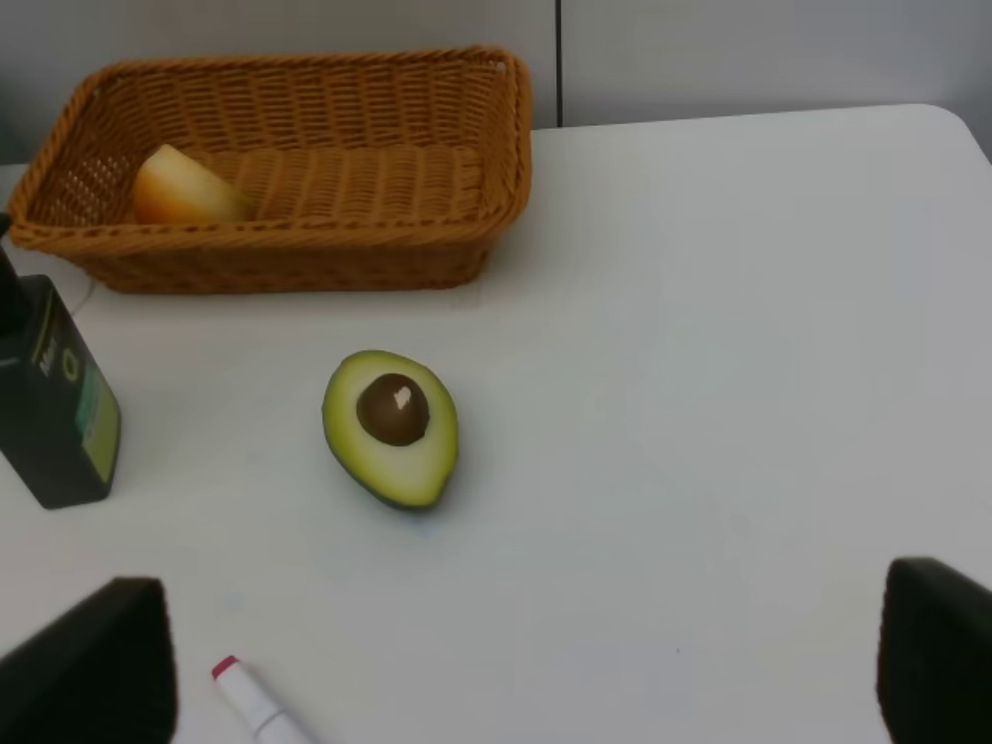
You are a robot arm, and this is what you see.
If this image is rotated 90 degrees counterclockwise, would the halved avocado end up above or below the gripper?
below
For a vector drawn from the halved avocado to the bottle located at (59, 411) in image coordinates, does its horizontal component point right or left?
left
